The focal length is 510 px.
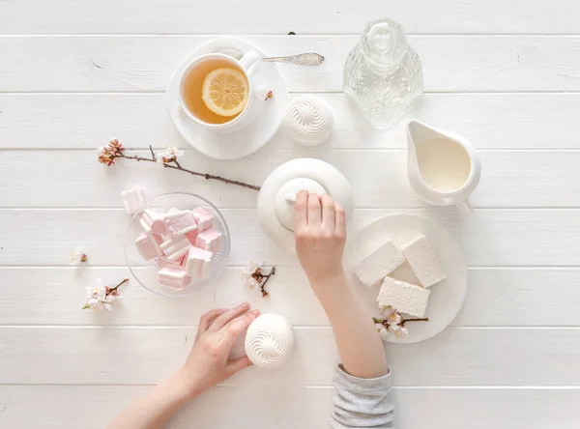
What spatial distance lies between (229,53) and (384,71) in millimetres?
275

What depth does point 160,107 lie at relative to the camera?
0.94m

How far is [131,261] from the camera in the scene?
903 mm

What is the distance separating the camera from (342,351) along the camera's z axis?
85 centimetres

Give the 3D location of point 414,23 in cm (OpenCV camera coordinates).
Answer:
(22, -34, 92)

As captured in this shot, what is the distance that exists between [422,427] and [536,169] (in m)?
0.50

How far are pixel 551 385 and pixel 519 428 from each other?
0.32 ft

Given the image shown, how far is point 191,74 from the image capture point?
0.83m

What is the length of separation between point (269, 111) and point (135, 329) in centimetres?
47

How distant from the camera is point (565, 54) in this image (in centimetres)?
91

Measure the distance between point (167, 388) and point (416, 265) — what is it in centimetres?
49

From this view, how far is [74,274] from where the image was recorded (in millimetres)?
951

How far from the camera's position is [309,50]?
3.02 ft

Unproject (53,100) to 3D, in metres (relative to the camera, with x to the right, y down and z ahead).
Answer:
(-0.44, -0.21, 0.95)

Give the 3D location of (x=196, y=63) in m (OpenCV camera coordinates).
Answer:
(-0.15, -0.24, 0.82)

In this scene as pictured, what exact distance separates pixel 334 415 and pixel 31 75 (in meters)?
0.82

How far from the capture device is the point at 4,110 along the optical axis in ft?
3.15

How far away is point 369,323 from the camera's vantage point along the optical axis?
0.84 meters
